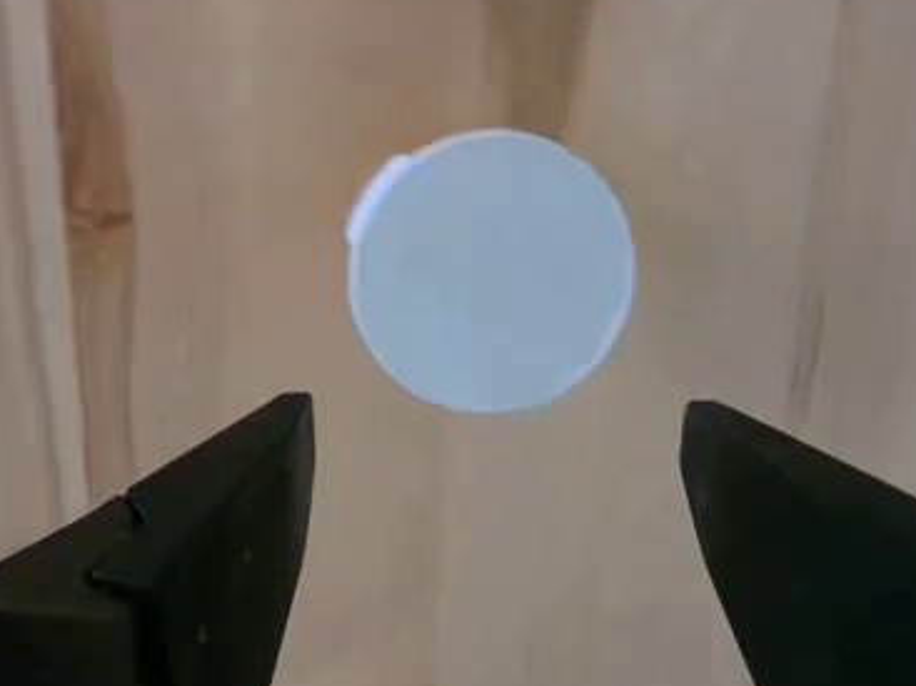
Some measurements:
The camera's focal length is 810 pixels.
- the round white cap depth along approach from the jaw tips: 2.3 cm.
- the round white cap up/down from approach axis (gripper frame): Up 1.7 cm.
